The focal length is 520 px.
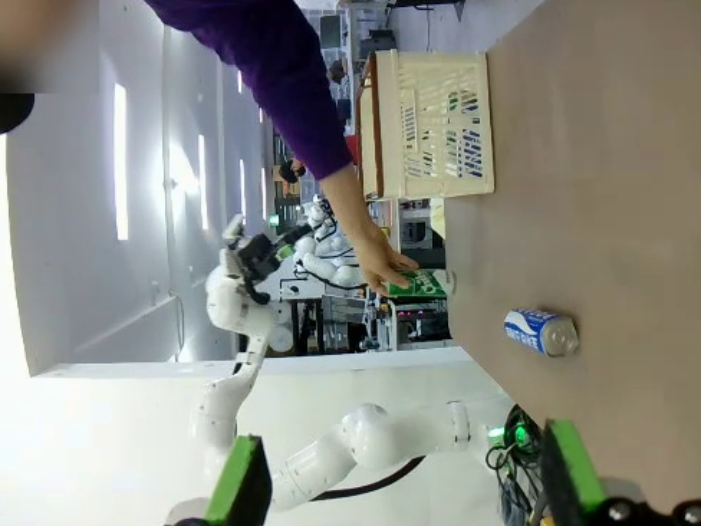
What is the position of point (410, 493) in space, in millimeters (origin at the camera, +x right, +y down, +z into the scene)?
(181, 702, 1486)

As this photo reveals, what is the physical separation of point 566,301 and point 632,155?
8.88 inches

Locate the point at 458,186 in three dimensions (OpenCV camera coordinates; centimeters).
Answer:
(17.3, -12.4, 82.2)

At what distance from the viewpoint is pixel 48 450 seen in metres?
1.53

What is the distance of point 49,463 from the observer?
152.5cm

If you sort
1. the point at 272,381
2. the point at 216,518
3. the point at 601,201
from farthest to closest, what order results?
the point at 272,381 > the point at 601,201 > the point at 216,518

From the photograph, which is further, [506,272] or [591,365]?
[506,272]

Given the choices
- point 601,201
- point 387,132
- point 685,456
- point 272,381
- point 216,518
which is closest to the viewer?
point 216,518

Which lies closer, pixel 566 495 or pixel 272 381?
pixel 566 495

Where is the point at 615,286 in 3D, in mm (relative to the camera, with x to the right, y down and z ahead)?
(266, 22, 481)

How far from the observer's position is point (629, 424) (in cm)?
45.2

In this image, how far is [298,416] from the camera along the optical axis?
150.4cm

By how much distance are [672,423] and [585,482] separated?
369 millimetres

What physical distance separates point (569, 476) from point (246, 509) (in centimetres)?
7.5

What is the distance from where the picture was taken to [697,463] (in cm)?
33.8

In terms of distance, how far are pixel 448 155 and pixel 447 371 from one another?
861 mm

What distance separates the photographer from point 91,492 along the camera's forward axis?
1518 mm

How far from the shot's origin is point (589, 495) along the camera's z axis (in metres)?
0.10

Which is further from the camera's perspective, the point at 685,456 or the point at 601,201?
the point at 601,201

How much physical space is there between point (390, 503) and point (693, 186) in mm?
1398

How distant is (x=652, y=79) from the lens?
376 mm

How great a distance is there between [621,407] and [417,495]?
3.810 feet

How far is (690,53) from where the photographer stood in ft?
1.04
